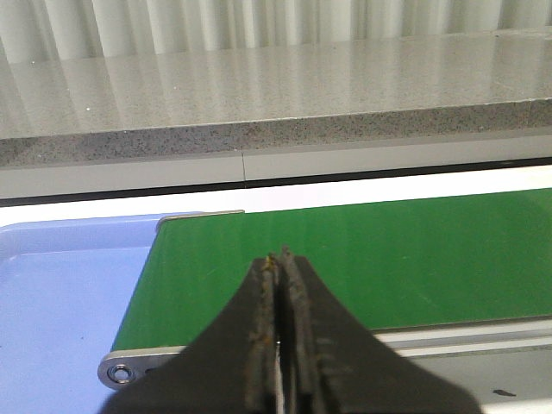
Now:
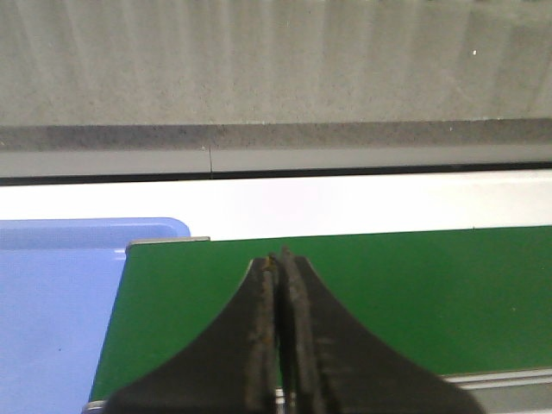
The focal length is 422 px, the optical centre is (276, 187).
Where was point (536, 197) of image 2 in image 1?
out of view
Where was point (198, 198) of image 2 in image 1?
[232, 201]
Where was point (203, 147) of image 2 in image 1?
[235, 149]
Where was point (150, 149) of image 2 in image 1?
[182, 155]
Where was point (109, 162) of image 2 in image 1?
[142, 172]
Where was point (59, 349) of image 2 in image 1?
[81, 337]
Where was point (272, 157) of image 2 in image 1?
[307, 158]
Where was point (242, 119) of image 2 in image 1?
[274, 118]
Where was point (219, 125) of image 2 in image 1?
[251, 124]
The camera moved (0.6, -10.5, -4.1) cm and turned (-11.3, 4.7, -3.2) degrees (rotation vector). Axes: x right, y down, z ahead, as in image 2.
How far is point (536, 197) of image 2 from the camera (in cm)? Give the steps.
In image 1: out of view, so can't triangulate
Estimated depth: about 56.4 cm
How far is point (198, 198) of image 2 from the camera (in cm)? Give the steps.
In image 1: (232, 201)
Lens distortion: small
Without the rotation = (232, 201) rotated by (11.3, -4.7, 3.2) degrees = (197, 113)
Shift in y = 113 - 198 = -85 px
Pixels from centre = 113 - 187 = -74 px
Depth = (focal length * move down - pixels from centre * move ahead) / shift = (422 * (-10.5) - (-74) * (-4.1)) / (-85) = (-4431 - 303.4) / (-85) = -4734.4 / (-85) = 55.7 cm
